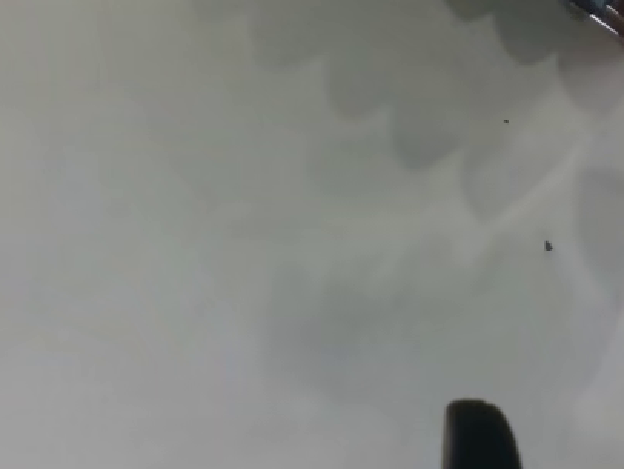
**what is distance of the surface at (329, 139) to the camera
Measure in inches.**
Estimated at 16.7 inches.

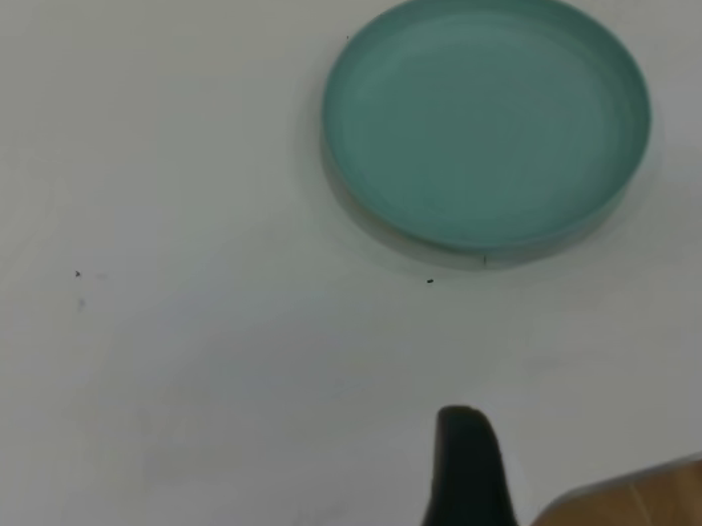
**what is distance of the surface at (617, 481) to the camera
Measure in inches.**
Estimated at 16.5 inches.

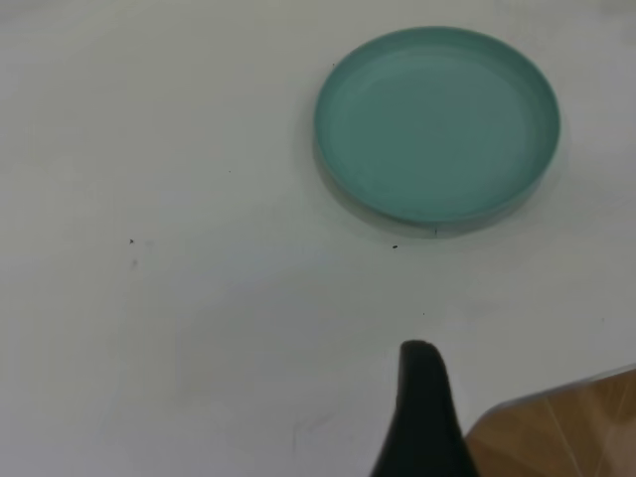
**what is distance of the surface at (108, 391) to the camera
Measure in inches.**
Estimated at 17.5 inches.

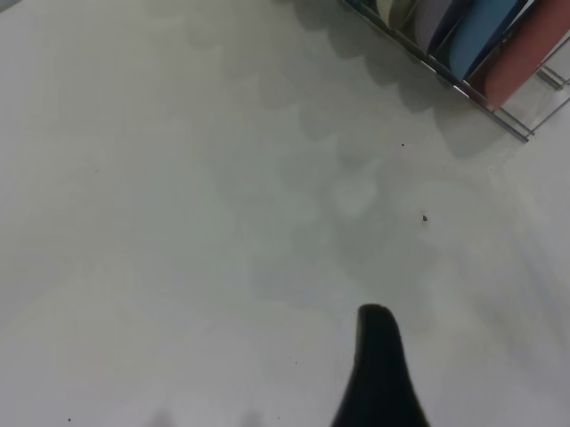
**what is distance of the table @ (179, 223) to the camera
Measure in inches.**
Estimated at 14.7 inches.

